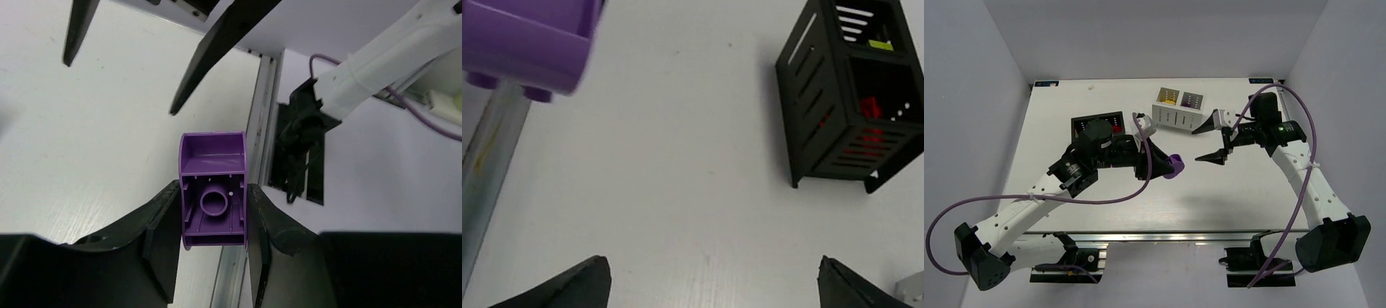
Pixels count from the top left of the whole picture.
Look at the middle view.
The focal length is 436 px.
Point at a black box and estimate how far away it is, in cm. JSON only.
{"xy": [820, 136], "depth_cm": 44.7}
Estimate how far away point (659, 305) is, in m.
0.41
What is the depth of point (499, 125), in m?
0.44
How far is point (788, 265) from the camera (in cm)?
47.0
